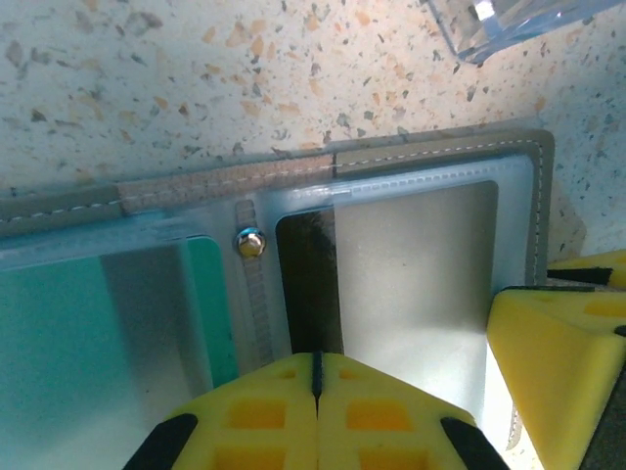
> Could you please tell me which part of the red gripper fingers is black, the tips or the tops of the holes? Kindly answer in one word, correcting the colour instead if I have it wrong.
Yellow
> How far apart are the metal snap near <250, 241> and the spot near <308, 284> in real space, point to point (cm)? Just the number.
1.7
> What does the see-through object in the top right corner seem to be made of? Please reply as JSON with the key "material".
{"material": "clear plastic"}
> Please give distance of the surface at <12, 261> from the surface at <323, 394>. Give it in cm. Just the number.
6.1
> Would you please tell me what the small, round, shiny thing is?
It is a metal snap or stud.
